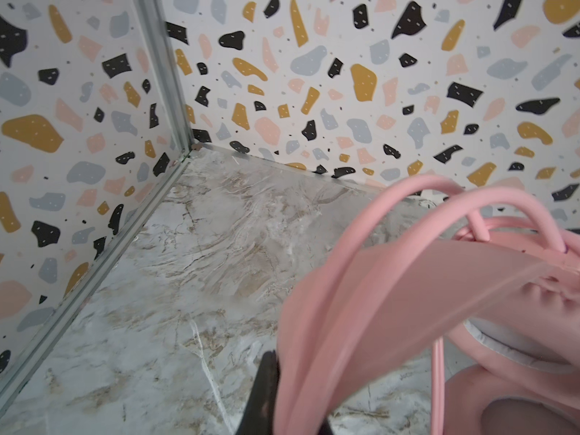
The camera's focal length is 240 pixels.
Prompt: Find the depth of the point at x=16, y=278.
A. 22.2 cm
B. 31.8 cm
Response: B

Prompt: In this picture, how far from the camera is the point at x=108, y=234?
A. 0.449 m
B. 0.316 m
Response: A

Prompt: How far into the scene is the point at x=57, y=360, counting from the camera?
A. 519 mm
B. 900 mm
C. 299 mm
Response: C

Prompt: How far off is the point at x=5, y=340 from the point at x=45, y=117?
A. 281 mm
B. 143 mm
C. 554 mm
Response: A

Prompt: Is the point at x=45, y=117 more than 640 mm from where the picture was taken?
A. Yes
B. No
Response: B

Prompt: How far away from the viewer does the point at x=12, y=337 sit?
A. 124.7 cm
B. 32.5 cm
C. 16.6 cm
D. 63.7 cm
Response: B

